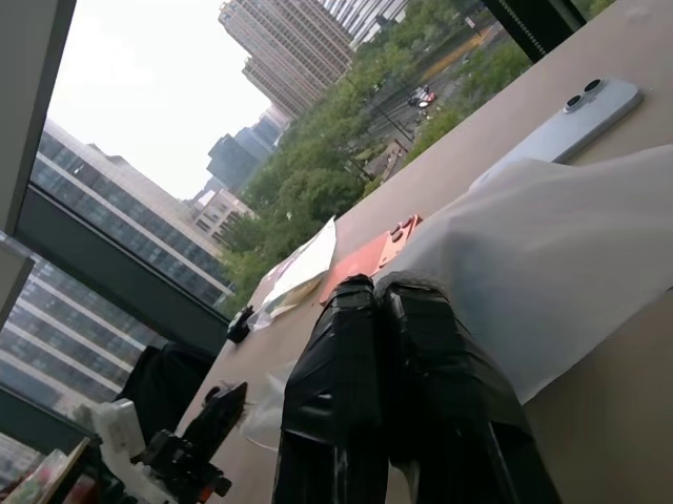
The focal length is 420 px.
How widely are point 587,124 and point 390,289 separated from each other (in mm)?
288

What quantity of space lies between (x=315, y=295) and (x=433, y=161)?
0.802ft

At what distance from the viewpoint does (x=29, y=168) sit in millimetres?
991

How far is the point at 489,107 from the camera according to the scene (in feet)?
1.742

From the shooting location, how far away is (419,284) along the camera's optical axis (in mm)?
83

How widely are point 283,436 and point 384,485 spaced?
15mm

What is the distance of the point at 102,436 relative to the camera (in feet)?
1.034

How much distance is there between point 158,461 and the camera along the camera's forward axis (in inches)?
12.22

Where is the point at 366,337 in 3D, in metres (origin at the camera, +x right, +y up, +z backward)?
(0.006, -0.013, -0.066)

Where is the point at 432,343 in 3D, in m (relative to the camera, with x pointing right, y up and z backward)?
(0.016, -0.013, -0.063)

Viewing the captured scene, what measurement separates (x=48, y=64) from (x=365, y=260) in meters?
0.794

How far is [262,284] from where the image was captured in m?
0.893

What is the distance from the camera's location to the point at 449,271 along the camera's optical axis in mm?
106

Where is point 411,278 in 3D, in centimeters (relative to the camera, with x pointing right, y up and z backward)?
(1.7, -0.4, -8.7)

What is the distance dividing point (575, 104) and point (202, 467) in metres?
0.415

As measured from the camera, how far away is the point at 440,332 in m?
0.066

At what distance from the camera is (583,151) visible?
0.955ft
